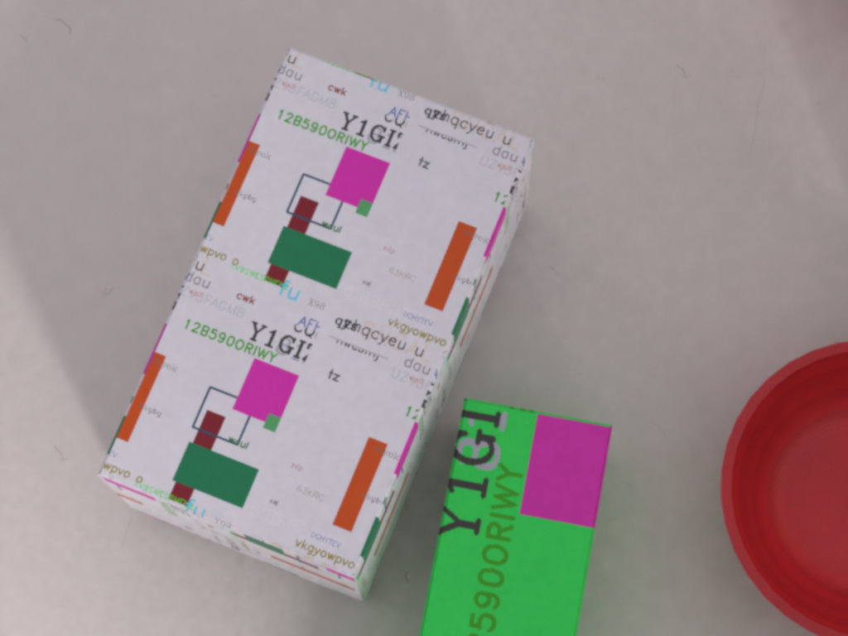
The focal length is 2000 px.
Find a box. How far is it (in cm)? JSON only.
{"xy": [322, 324], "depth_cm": 53.4}
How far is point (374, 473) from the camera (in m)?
0.52
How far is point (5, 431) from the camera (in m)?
0.59
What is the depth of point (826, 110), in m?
0.61
